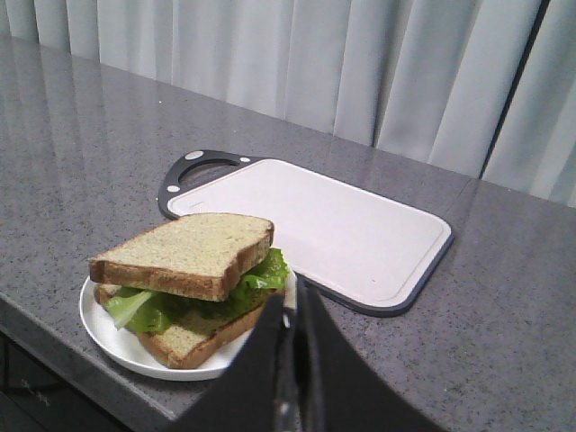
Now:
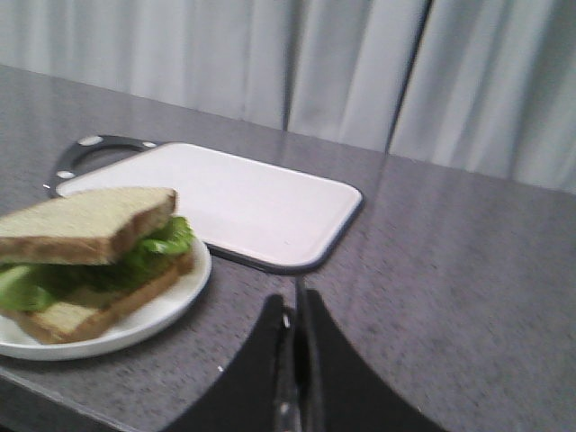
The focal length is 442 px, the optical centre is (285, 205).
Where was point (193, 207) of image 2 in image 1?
[284, 232]
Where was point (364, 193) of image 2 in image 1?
[454, 227]
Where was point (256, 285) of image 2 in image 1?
[343, 324]
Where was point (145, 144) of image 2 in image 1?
[241, 159]
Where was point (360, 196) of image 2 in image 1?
[450, 231]
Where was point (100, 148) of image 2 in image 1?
[202, 162]
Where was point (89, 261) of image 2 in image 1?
[202, 296]
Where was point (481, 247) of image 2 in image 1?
out of view
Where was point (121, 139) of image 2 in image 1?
[220, 154]
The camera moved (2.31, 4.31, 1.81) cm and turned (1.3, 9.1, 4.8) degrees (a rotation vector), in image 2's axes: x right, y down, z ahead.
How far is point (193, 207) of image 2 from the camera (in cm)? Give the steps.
In image 1: (284, 232)
Lens distortion: small
Without the rotation = (284, 232) rotated by (-1.3, -9.1, -4.8) degrees = (216, 245)
Shift in y = 245 − 207 = 38 px
Pixels from centre = 245 − 205 = 40 px
Depth = (focal length × move down − pixels from centre × move ahead) ÷ shift = (442 × 4.31 − 40 × 1.81) ÷ 38 = (1905.02 − 72.4) ÷ 38 = 1832.62 ÷ 38 = 48.2 cm
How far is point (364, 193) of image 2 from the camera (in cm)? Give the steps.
In image 1: (454, 227)
Lens distortion: small
Without the rotation = (454, 227) rotated by (-1.3, -9.1, -4.8) degrees = (379, 225)
Shift in y = 225 − 193 = 32 px
Pixels from centre = 225 − 205 = 20 px
Depth = (focal length × move down − pixels from centre × move ahead) ÷ shift = (442 × 4.31 − 20 × 1.81) ÷ 32 = (1905.02 − 36.2) ÷ 32 = 1868.82 ÷ 32 = 58.4 cm
